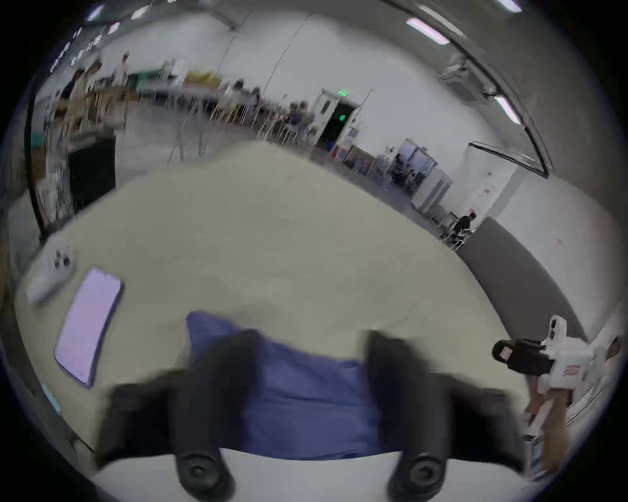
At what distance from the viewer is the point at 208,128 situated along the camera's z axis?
317.6 centimetres

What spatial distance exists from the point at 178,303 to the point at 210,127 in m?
4.834

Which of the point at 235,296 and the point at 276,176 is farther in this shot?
the point at 276,176

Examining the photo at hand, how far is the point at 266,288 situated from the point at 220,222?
202 millimetres

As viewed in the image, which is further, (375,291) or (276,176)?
(276,176)

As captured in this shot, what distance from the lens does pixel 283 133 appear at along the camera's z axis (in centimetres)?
433.9

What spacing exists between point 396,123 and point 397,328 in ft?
24.668

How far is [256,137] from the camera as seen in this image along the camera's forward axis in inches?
157.37

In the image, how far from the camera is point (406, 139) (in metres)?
5.638

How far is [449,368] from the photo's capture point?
340 mm

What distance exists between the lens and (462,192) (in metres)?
6.229

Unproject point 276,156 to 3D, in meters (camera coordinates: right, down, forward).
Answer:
(-0.244, -0.621, 1.086)

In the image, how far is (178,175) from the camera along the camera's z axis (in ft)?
1.517

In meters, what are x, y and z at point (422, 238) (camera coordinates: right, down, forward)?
(0.775, -0.096, 1.181)

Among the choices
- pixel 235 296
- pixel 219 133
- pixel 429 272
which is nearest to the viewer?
pixel 235 296

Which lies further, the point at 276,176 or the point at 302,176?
the point at 302,176

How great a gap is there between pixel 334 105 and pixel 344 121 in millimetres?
708

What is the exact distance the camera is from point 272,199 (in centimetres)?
59.1

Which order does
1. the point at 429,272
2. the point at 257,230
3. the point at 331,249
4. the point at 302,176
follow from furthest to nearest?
the point at 302,176
the point at 429,272
the point at 331,249
the point at 257,230

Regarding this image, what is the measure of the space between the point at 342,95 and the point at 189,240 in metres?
7.388

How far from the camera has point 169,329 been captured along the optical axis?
0.194 m

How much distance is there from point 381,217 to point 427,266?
15.02 inches

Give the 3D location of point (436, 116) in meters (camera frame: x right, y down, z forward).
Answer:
(4.634, -5.134, 4.793)
